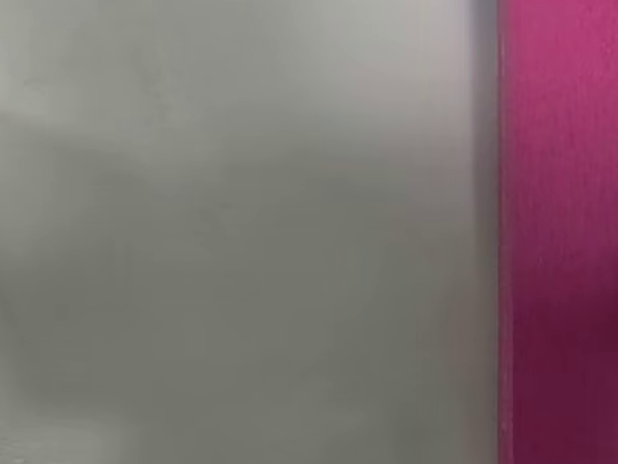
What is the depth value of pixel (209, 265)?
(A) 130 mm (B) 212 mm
(A) 130 mm

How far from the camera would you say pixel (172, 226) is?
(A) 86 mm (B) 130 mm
(B) 130 mm

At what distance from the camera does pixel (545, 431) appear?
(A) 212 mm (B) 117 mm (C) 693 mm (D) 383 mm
(B) 117 mm

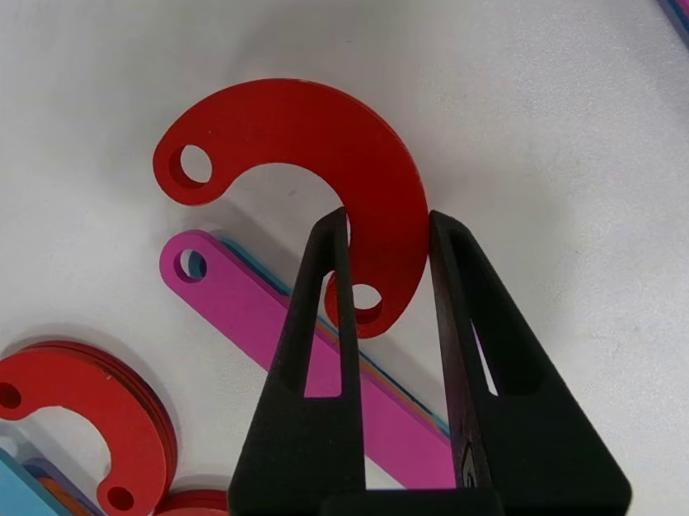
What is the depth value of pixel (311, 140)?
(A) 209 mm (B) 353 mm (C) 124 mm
(C) 124 mm

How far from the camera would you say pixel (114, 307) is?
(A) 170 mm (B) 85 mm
(A) 170 mm

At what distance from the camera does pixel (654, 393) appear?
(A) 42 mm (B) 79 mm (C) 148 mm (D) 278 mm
(C) 148 mm

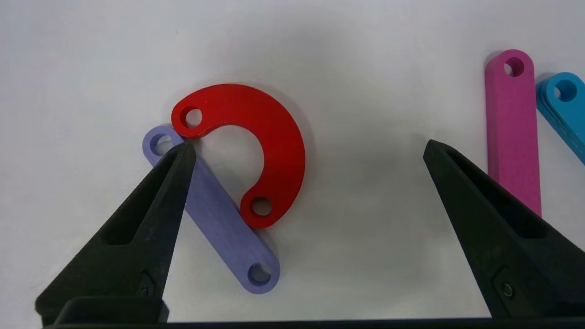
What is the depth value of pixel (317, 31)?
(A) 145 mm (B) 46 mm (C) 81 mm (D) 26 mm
(A) 145 mm

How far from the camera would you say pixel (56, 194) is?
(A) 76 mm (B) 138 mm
(B) 138 mm

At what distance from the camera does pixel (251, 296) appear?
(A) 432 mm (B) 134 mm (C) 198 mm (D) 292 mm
(B) 134 mm

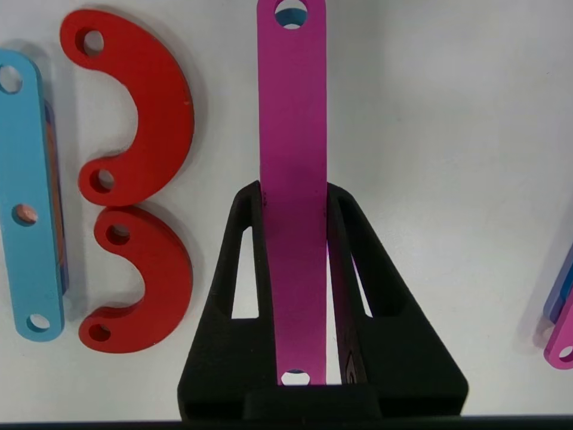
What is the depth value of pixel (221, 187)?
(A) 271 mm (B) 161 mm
(B) 161 mm

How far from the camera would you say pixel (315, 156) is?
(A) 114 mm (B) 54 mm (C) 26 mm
(A) 114 mm

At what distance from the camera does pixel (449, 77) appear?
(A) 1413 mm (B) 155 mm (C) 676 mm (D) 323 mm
(B) 155 mm

